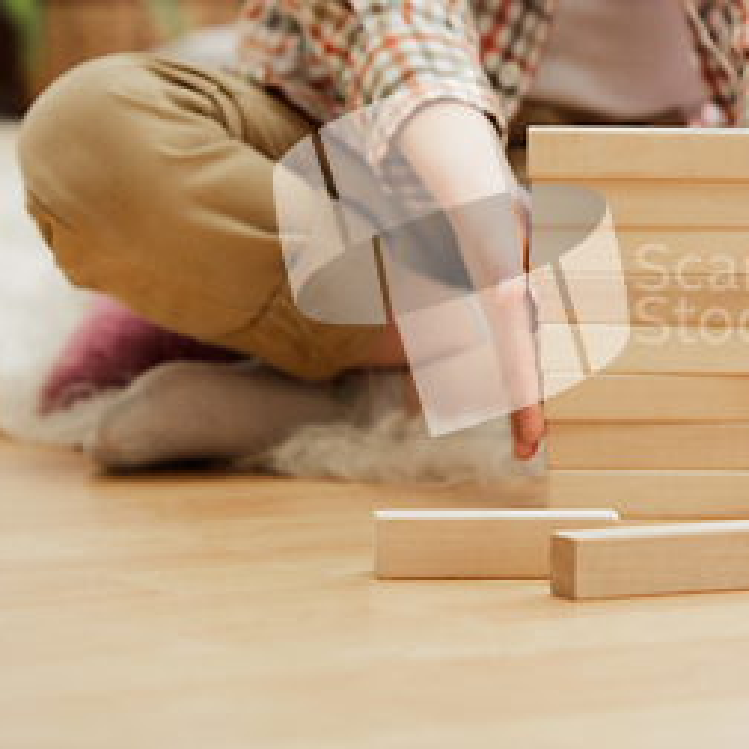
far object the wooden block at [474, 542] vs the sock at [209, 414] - the sock
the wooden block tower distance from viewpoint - 29.3 inches
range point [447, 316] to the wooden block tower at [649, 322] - 4.5 inches
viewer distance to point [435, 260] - 33.9 inches
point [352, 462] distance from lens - 32.4 inches
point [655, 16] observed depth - 35.7 inches
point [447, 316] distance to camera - 32.7 inches
